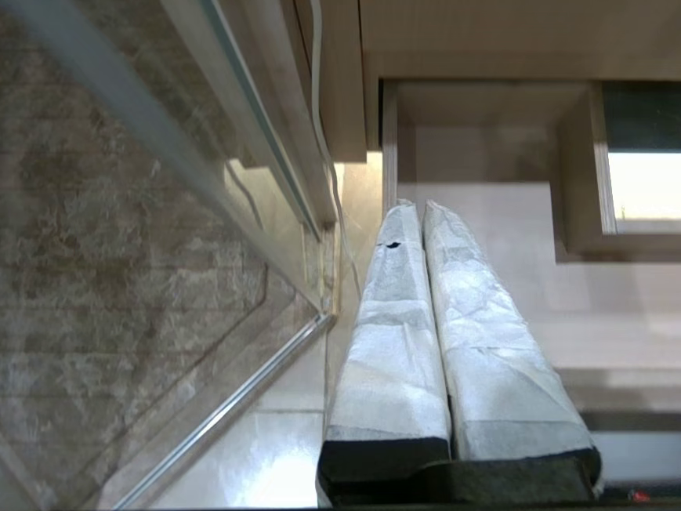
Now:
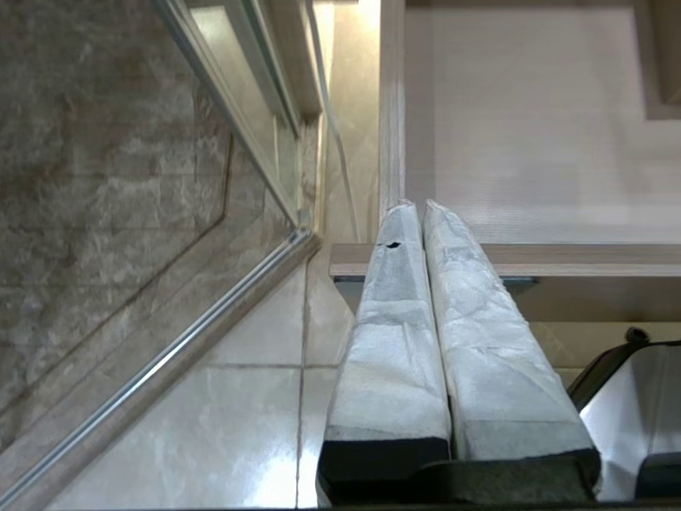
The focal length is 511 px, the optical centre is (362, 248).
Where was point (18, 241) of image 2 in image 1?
[113, 318]
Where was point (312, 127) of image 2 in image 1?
[330, 232]
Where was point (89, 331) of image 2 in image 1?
[168, 386]
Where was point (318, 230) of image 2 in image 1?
[335, 311]
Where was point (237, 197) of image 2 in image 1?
[273, 284]
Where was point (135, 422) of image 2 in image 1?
[204, 453]
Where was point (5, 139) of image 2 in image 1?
[98, 238]
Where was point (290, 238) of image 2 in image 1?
[315, 319]
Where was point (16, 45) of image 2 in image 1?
[103, 162]
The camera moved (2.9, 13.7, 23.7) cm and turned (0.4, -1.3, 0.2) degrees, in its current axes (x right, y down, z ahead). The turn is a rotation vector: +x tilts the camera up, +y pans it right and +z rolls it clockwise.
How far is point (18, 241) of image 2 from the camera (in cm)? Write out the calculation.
Match in image 1: (113, 318)
Lens distortion: small
With the camera's turn undone = (113, 318) rotated by (-0.4, 1.3, -0.2) degrees = (127, 322)
Parallax in x = 127 - 18 = 109 px
Pixels from centre = 127 - 362 = -235 px
Depth = (focal length * move right - pixels from centre * move ahead) / parallax = (511 * 2.9 - (-235) * 23.7) / 109 = (1481.9 - (-5569.5)) / 109 = 7051.4 / 109 = 64.7 cm
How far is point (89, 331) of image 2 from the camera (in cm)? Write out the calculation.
Match in image 1: (168, 386)
Lens distortion: small
With the camera's turn undone = (168, 386) rotated by (-0.4, 1.3, -0.2) degrees = (181, 389)
Parallax in x = 181 - 89 = 92 px
Pixels from centre = 181 - 362 = -181 px
Depth = (focal length * move right - pixels from centre * move ahead) / parallax = (511 * 2.9 - (-181) * 23.7) / 92 = (1481.9 - (-4289.7)) / 92 = 5771.6 / 92 = 62.7 cm
